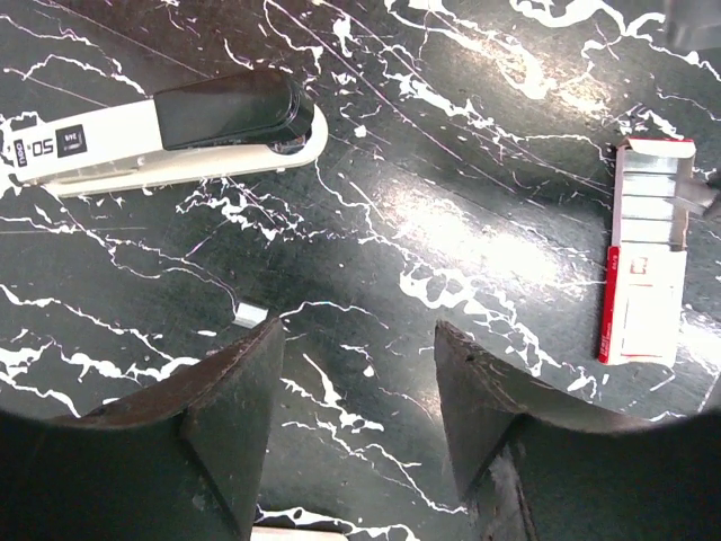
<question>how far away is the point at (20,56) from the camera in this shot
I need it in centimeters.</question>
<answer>About 23.5 cm from the camera.</answer>
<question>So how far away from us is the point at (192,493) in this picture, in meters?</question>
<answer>Somewhere near 0.072 m.</answer>
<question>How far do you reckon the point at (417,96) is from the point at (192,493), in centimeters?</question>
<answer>About 22.6 cm.</answer>
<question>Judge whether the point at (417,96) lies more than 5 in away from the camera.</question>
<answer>yes</answer>
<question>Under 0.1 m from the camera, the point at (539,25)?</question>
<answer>no</answer>
